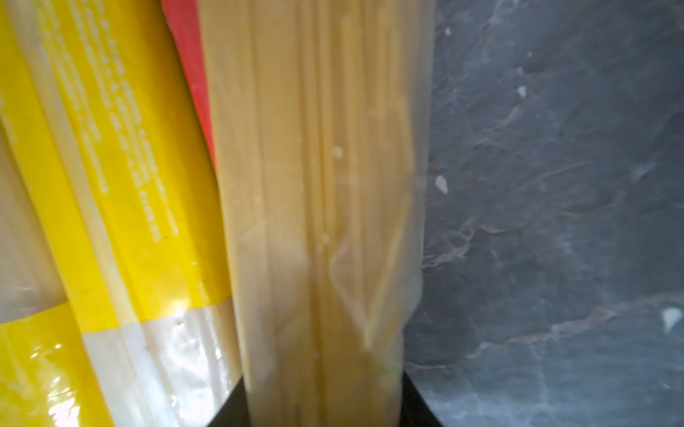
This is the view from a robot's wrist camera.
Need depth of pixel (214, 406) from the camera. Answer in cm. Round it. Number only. 9
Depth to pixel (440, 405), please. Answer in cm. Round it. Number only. 10
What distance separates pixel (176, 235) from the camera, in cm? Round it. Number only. 9
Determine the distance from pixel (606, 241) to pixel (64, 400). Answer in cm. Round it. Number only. 22
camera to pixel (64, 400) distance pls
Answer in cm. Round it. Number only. 11
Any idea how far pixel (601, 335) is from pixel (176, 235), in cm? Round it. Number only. 15
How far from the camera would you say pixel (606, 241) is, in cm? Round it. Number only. 8
